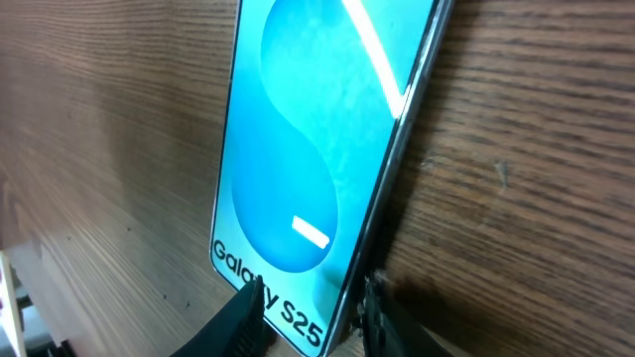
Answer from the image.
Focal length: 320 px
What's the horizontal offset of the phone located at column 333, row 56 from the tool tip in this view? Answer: Right: 0.005 m
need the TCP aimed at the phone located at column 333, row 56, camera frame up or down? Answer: Up
